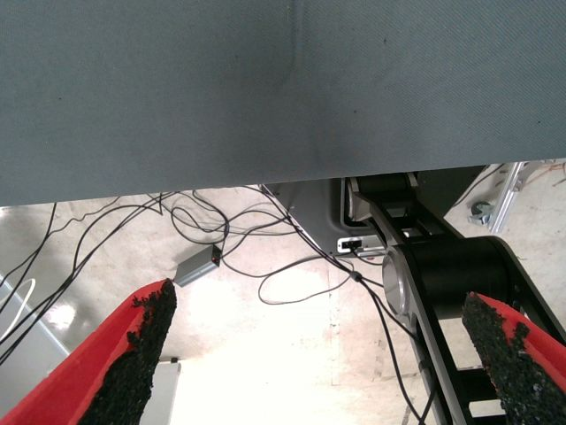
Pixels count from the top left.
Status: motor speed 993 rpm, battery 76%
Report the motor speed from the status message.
993 rpm

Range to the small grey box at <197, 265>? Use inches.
54.2 in

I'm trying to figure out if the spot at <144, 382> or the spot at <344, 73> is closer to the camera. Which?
the spot at <144, 382>

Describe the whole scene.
A large dark grey surface fills the top of the view, above a pale, speckled floor crossed by tangled black cables. Black mechanical equipment with a silver disc stands on the right, and a small grey box lies among the cables. Two red gripper fingers with rough black pads reach in from the lower corners.

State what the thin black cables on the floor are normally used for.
Carrying power or data

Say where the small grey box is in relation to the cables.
The small grey box is on the floor next to the black cables.

